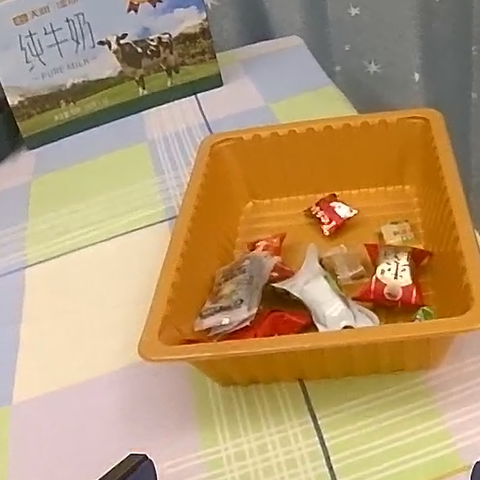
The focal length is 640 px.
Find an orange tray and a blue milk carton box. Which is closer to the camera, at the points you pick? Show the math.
Orange tray: pixel (256, 179), depth ≈ 57.1 cm
Blue milk carton box: pixel (104, 37), depth ≈ 69.8 cm
Comparison: 57.1 < 69.8
Closer: orange tray
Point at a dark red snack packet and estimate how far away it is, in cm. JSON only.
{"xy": [393, 283], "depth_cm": 44.4}
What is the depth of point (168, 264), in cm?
43.7
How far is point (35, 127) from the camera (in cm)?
74.0
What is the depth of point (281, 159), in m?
0.561
